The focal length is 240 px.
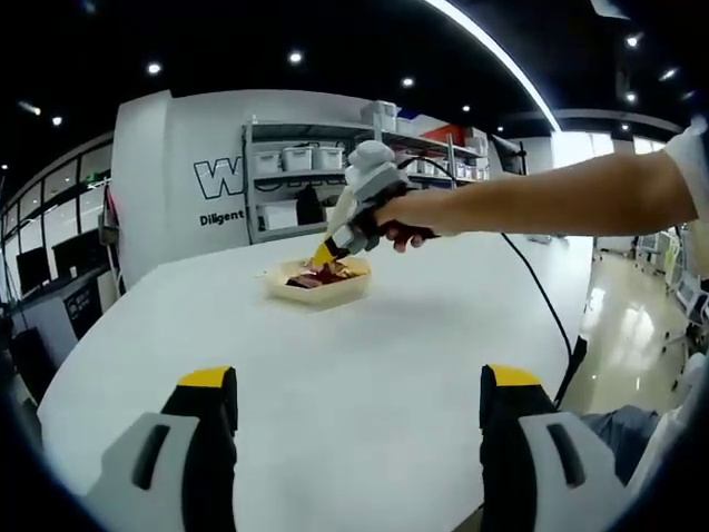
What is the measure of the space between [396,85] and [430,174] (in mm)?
1679

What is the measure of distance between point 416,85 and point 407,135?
1261mm

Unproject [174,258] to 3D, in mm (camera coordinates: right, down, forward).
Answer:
(-2050, -83, 2098)

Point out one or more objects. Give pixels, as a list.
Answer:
- tray [317,286]

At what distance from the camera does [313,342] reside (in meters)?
0.27

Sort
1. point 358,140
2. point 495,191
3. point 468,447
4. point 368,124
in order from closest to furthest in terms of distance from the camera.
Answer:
point 468,447 → point 495,191 → point 368,124 → point 358,140

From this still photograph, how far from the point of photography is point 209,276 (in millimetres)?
596

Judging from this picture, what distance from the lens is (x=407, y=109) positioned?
340.3cm

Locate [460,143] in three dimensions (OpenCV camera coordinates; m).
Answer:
(2.181, -2.554, 4.044)

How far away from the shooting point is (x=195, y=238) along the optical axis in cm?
222.6

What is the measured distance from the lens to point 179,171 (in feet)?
6.39

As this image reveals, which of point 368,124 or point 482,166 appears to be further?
point 482,166

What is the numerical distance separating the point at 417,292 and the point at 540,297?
0.22 metres

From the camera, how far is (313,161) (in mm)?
2289

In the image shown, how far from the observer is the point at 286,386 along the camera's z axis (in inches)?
7.59

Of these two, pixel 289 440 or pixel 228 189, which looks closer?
pixel 289 440

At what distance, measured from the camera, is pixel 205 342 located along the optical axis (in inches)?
10.40

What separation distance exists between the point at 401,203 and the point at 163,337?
405 millimetres
